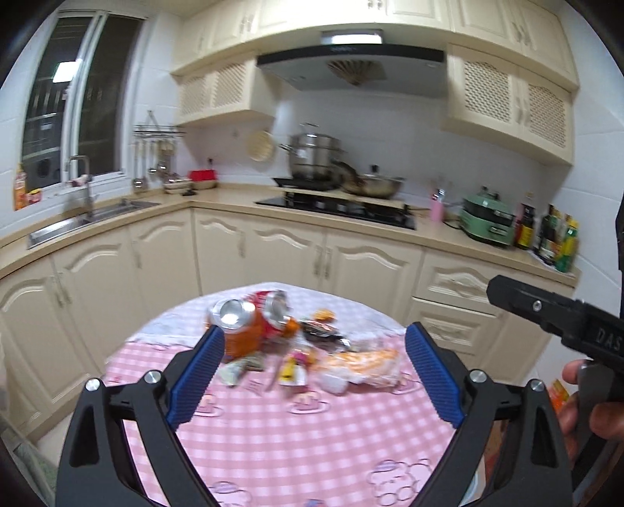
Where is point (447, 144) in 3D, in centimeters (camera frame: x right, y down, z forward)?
(76.3, -66.8, 110.4)

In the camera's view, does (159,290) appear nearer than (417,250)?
No

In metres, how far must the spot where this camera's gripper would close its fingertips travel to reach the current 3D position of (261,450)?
0.210

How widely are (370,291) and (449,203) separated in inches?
29.75

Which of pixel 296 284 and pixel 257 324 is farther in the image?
pixel 296 284

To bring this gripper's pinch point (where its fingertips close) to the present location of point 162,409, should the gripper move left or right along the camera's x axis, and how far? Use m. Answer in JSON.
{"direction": "left", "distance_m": 0.049}

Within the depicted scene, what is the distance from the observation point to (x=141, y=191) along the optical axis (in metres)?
1.331

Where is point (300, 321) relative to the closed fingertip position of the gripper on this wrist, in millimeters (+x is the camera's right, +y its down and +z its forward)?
(-25, 80, 317)

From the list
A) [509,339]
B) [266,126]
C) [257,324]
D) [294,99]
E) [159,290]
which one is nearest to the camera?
[257,324]

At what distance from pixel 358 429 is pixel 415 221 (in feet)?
3.337

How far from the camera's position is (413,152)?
1204 mm

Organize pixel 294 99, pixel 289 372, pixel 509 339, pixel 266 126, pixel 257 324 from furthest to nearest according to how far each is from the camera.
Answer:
pixel 266 126 > pixel 294 99 > pixel 509 339 > pixel 257 324 > pixel 289 372

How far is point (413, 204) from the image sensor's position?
4.290 ft

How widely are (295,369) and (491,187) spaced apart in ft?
4.688

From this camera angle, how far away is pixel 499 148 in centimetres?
97.1

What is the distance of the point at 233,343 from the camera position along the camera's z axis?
12.87 inches

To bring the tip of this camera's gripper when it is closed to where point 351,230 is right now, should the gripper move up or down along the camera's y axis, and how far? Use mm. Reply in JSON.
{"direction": "up", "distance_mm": 154}

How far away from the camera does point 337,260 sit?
100.0 cm

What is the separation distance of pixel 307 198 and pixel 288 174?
493 millimetres

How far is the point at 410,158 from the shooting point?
122.2cm

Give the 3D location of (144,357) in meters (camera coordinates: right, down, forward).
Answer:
(-0.285, 0.161, 0.304)

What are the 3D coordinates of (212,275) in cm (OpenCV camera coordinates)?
(-60.1, 9.0, 133.1)

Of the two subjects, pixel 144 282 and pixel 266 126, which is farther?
pixel 266 126

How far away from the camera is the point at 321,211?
1.030 metres

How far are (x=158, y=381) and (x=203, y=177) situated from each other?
189.5 centimetres

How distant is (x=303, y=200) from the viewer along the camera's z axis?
1.182 meters

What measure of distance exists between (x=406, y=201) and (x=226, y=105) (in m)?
1.276
